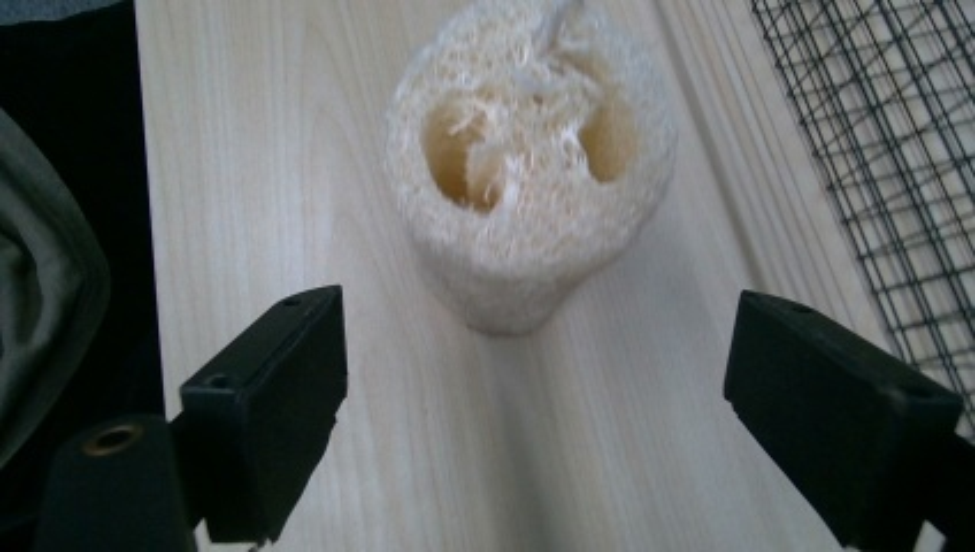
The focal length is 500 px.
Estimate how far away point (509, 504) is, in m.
0.162
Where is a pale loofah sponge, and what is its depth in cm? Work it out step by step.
Position in the image: (532, 136)
Edge pixels: (421, 53), (619, 251)
Apparent size = √((619 - 421)² + (251 - 53)²) = 280 px
Real size ≈ 5.7 cm
Depth = focal length × real size / apparent size = 500 × 5.7 / 280 = 10.2 cm
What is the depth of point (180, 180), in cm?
19.2
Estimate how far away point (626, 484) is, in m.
0.163
